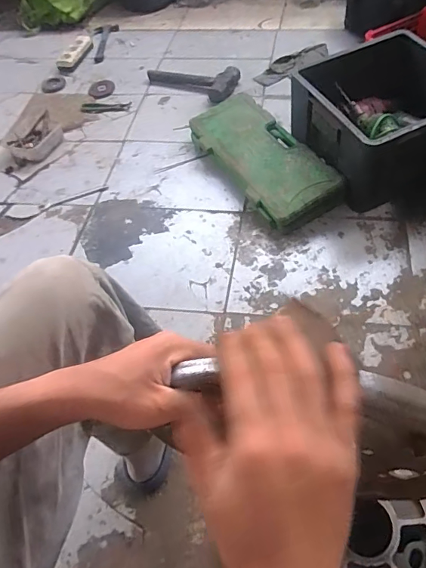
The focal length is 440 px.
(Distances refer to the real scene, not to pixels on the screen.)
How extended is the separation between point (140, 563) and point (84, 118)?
1263 mm

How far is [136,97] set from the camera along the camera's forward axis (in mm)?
1505

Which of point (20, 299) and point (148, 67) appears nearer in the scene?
point (20, 299)

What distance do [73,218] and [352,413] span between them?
1.074m

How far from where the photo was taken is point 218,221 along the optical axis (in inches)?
44.67

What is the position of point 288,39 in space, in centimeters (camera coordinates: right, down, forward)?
(30.1, -94.9, 163.3)

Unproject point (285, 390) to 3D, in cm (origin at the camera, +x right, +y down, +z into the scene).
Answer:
(4.3, 5.9, 25.3)

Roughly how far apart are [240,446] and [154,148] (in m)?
1.226

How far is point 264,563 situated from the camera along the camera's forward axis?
229mm

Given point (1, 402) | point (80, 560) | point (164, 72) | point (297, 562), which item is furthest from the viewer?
point (164, 72)

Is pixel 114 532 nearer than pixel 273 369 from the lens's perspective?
No

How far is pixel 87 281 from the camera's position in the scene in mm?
457

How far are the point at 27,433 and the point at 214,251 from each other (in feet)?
2.512

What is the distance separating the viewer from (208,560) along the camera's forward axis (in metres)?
0.725

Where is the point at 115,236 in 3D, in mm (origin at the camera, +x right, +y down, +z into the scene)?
(-238, -126, 1152)

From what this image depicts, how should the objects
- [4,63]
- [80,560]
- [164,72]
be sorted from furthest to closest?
[4,63] > [164,72] > [80,560]

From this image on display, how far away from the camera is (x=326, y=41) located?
1520 millimetres

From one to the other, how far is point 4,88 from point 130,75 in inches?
20.01

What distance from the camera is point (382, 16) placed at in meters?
1.449

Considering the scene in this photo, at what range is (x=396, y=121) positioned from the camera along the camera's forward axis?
1069mm

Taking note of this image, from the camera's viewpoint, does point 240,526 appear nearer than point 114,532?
Yes

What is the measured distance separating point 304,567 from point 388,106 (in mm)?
1248

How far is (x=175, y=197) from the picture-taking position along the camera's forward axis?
1204 mm
